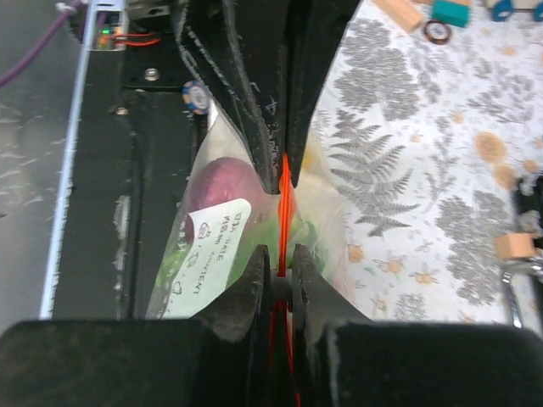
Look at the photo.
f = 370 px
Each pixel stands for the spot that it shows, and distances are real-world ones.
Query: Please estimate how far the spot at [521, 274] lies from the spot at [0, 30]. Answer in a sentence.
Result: The distance of the spot at [521, 274] from the spot at [0, 30] is about 0.637 m.
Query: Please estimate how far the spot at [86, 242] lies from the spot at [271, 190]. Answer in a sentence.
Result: The distance of the spot at [86, 242] from the spot at [271, 190] is about 0.266 m.
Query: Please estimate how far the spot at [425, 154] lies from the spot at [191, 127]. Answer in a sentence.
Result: The distance of the spot at [425, 154] from the spot at [191, 127] is about 0.270 m.
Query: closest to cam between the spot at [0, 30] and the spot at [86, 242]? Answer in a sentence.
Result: Comparing how far the spot at [0, 30] and the spot at [86, 242] are from the camera, the nearer is the spot at [86, 242].
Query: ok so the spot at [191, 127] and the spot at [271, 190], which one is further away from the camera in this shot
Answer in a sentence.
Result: Between the spot at [191, 127] and the spot at [271, 190], the greater distance from the camera belongs to the spot at [191, 127].
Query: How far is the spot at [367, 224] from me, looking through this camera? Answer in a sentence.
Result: The range from the camera to the spot at [367, 224] is 0.390 m.
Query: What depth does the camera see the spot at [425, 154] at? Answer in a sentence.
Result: In camera coordinates, the spot at [425, 154] has a depth of 0.422 m.
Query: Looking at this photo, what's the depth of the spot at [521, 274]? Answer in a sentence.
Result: The distance from the camera to the spot at [521, 274] is 0.378 m.
